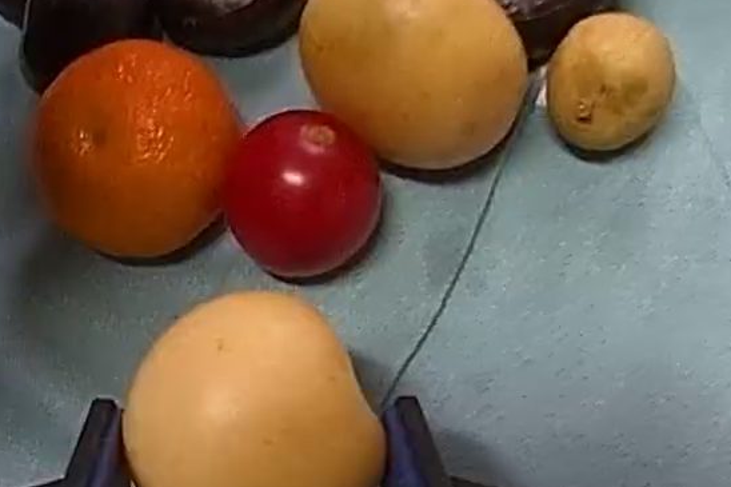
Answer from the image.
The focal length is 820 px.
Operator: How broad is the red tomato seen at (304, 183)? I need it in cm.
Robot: Best guess: 3.1 centimeters.
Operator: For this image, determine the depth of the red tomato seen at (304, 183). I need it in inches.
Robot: The depth is 5.8 inches.
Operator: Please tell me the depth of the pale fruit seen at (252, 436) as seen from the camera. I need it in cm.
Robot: Roughly 10.3 centimeters.
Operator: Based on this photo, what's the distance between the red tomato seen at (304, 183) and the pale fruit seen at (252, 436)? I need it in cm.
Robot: They're about 5.7 centimeters apart.
